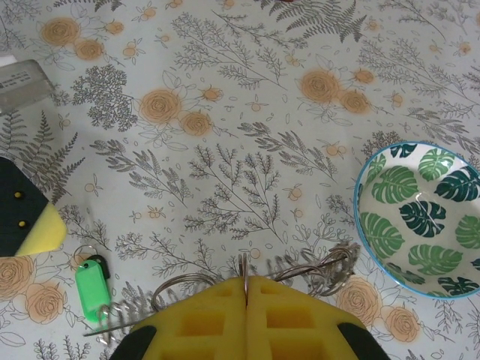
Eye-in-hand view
which way does the green key at 94,281 need to move to get to the leaf-patterned bowl at 420,217? left or right?
Answer:
right
moving the gripper 2.7 in forward: do the fingertips end up short of the leaf-patterned bowl at 420,217? Answer yes or no.
Answer:
yes
I need the image direction: is the green key at 94,281 up or down from the leaf-patterned bowl at 420,217 in this shot?
Answer:
down
If the gripper moves 10 in straight forward, do its fingertips overshoot the position level with the green key at 94,281? Answer yes or no.
Answer:
yes
